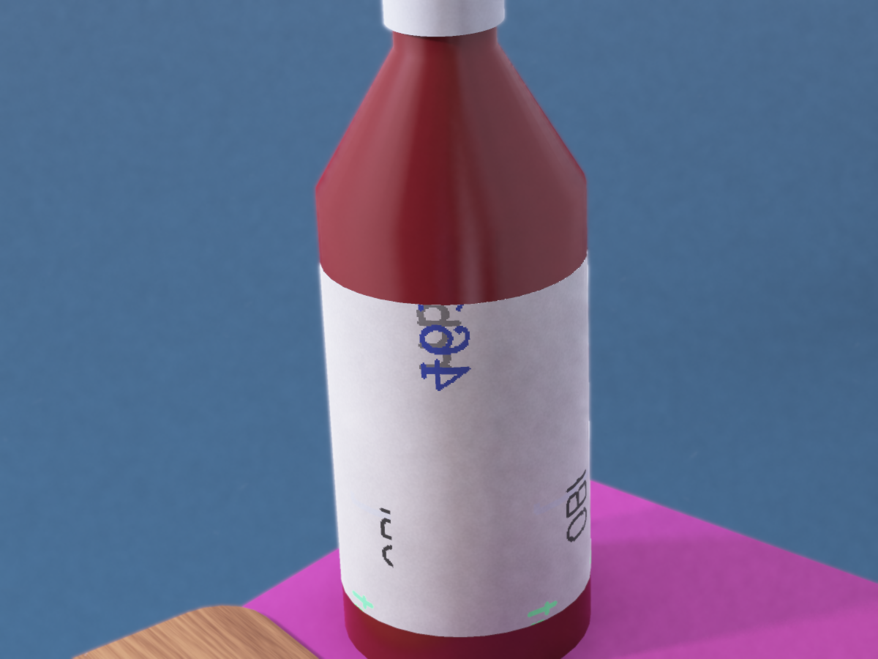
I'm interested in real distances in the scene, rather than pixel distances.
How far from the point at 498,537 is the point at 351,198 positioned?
0.317 feet

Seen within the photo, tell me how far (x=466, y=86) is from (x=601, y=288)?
80.96 inches

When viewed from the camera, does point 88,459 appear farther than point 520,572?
Yes

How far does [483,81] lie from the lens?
1.604 feet

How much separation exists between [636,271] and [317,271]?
0.414m

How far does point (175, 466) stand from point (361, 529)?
64.53 inches

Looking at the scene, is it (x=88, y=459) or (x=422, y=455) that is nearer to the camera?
(x=422, y=455)

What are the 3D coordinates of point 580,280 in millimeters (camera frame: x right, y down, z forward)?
(36, -13, 511)

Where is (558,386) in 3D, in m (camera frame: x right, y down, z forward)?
(0.031, 0.015, 0.512)

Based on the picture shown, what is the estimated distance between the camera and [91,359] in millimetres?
2401

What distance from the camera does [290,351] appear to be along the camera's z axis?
2.399 m

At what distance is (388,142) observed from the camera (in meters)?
0.490

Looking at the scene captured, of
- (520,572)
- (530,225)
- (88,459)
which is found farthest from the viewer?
(88,459)

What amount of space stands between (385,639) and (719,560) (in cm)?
10.9

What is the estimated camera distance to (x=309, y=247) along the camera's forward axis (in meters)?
2.695

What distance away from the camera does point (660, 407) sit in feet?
7.305

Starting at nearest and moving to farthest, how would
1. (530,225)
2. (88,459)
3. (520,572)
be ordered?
(530,225) < (520,572) < (88,459)

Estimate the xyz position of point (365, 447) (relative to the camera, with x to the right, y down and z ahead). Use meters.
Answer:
(-0.019, 0.030, 0.518)

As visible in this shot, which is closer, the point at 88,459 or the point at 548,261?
the point at 548,261

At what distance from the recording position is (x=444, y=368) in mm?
498

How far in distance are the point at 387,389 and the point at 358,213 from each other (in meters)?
0.046

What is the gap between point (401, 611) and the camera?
0.532 meters

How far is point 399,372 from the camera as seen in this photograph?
50.1 centimetres
